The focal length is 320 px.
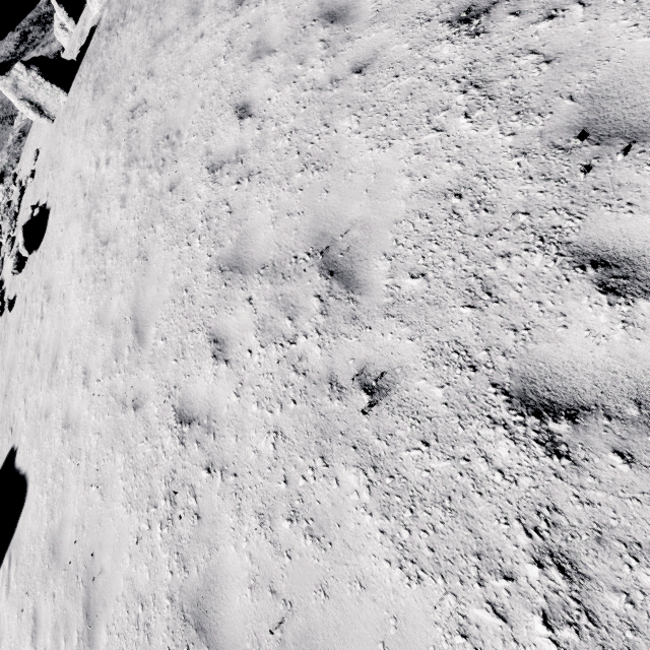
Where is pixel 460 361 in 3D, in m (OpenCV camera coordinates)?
(1.14, 0.30, 2.73)

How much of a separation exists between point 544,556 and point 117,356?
6.63 meters

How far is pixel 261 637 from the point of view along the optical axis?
3.04 m

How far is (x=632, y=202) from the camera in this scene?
238 centimetres

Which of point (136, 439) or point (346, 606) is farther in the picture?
point (136, 439)

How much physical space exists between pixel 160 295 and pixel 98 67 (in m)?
14.1

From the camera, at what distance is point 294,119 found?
15.8 ft

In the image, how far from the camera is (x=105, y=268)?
24.4 ft

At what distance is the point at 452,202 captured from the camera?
3131 mm

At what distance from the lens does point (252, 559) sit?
3.30 meters

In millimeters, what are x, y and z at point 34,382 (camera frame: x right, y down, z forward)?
(-7750, 1528, 8656)

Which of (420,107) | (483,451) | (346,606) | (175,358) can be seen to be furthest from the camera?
(175,358)

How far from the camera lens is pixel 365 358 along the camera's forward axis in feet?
10.5

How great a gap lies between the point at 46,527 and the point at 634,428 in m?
8.83

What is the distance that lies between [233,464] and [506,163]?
4.18 m

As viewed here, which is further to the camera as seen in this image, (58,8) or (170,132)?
(58,8)

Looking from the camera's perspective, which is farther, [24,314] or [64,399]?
[24,314]

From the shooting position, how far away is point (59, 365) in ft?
25.5

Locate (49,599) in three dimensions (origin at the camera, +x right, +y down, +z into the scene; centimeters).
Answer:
(-457, 456, 539)

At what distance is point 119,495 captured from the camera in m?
4.87

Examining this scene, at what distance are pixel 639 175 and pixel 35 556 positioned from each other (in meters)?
10.2

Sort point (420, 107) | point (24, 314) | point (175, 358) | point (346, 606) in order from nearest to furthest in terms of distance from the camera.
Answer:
point (346, 606) → point (420, 107) → point (175, 358) → point (24, 314)

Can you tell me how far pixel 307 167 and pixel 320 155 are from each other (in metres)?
0.22
